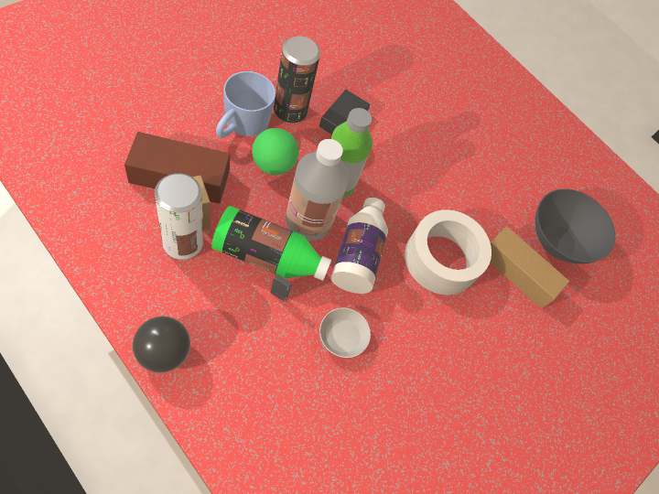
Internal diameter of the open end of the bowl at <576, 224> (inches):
5
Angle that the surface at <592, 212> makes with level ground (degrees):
65
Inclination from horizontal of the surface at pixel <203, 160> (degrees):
0
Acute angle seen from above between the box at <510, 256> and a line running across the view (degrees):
44
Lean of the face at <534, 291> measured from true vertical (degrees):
0
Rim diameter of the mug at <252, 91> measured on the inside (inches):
3
